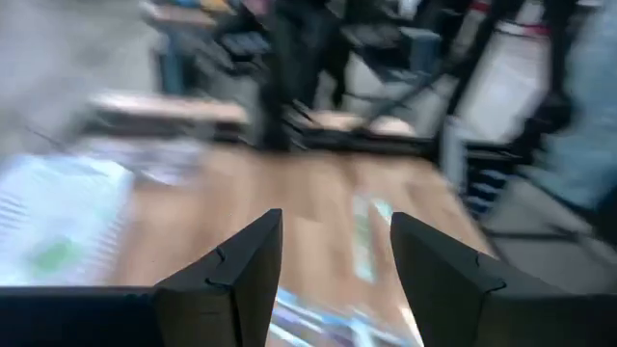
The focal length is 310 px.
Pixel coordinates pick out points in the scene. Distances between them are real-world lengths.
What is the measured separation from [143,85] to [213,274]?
3.106 metres

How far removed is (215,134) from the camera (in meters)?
0.650

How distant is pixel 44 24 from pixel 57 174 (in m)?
4.305

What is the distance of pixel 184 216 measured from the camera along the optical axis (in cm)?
47.9

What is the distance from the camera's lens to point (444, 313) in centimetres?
7.3

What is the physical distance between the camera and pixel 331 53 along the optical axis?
311mm

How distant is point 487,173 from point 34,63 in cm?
359.7

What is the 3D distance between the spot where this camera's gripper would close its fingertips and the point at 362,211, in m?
0.444

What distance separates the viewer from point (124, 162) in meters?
0.513

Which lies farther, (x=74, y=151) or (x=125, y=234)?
(x=74, y=151)

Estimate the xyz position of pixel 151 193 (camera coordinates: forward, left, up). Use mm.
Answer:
(508, 259, -28)

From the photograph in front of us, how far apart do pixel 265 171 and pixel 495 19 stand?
0.481m

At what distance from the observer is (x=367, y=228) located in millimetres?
512

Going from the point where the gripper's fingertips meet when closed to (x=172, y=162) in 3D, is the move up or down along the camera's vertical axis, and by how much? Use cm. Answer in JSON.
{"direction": "up", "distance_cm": 4.3}

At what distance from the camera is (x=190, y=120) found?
0.672 m

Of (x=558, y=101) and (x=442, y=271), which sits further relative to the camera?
(x=558, y=101)

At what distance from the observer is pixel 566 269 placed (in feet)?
5.335

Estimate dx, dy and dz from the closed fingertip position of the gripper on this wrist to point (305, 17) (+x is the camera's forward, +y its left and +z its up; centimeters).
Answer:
(18.6, 1.5, 16.9)

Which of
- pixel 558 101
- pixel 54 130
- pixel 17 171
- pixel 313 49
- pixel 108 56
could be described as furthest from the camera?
pixel 108 56

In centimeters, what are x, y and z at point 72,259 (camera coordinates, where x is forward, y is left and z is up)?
(38.8, 29.8, -10.5)

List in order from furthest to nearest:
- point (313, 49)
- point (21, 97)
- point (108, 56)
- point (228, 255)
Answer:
point (108, 56)
point (21, 97)
point (313, 49)
point (228, 255)

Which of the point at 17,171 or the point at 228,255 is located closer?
the point at 228,255

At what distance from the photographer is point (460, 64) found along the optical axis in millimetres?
577

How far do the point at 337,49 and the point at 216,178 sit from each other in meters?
0.343

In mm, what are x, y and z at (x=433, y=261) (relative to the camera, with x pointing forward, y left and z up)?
(77, -30, -21)

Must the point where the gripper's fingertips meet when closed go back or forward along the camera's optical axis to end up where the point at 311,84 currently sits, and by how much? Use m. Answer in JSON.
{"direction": "forward", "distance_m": 0.194}

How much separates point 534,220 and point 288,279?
2.101 meters
